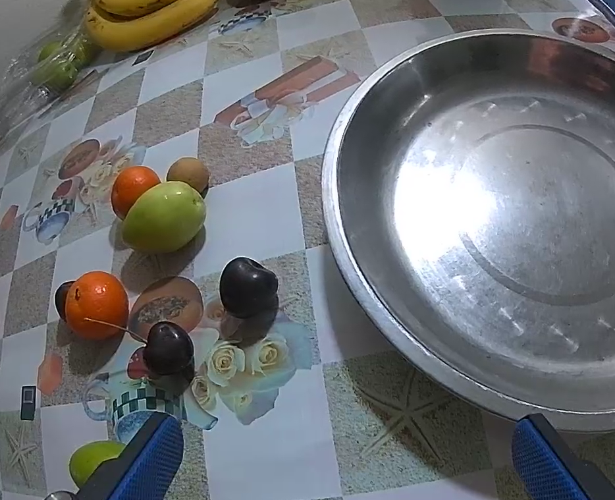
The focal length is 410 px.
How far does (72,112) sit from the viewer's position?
14.62 inches

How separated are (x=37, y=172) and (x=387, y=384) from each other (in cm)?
38.8

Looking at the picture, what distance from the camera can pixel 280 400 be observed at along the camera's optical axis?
181mm

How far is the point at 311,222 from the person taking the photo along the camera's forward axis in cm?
22.1

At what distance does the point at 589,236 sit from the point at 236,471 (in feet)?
0.707

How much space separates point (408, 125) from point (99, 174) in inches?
9.54

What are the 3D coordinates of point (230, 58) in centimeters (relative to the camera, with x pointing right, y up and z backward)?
(-6.8, 16.5, -31.7)

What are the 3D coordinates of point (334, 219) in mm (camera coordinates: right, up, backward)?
(12, 13, -179)

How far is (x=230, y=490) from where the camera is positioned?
16.6 centimetres

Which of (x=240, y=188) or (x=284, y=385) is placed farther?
(x=240, y=188)

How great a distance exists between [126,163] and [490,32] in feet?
0.907

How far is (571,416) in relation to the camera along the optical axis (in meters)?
0.115

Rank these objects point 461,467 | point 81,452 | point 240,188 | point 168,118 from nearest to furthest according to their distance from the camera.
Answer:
point 461,467
point 81,452
point 240,188
point 168,118

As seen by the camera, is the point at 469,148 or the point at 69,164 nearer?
the point at 469,148

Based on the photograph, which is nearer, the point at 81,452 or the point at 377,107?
the point at 81,452

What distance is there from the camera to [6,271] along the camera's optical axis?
0.297 m

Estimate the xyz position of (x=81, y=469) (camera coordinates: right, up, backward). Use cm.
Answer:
(-12.1, -10.7, -16.2)

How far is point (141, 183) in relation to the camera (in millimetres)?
238

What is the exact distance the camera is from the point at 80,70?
41.9 cm

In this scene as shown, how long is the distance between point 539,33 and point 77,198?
14.30 inches

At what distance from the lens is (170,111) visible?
30.7cm

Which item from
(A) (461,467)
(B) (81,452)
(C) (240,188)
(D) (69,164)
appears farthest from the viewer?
(D) (69,164)

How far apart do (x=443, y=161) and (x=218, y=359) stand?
16.2 cm
